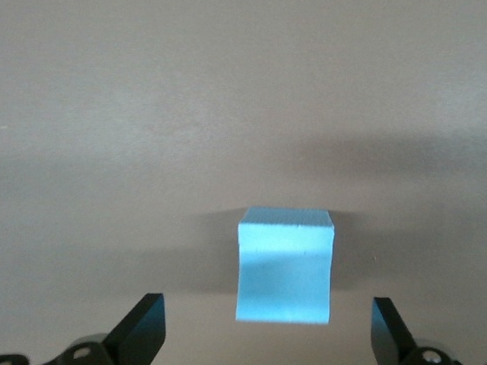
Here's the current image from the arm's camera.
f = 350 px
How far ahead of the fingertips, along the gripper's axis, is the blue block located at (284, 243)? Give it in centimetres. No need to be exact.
About 5 centimetres.

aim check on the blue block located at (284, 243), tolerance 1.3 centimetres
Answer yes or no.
No.

